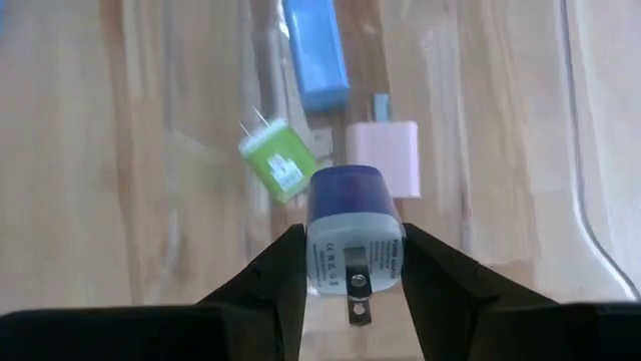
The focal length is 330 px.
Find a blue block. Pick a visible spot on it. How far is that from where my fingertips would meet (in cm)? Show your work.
Where the fingertips would meet: pixel (357, 236), depth ~ 10.9 cm
Blue block: pixel (310, 14), depth ~ 17.1 cm
Forward = object depth - fingertip depth = 17.1 - 10.9 = 6.2 cm
Right of the fingertips ~ -1.8 cm
Down from the fingertips ~ -10.7 cm
Total distance = sqrt(forward**2 + right**2 + down**2) = sqrt(6.2**2 + (-1.8)**2 + (-10.7)**2) = 12.5 cm
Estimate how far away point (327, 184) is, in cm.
11.0
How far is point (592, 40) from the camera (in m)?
0.224
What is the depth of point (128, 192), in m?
0.216
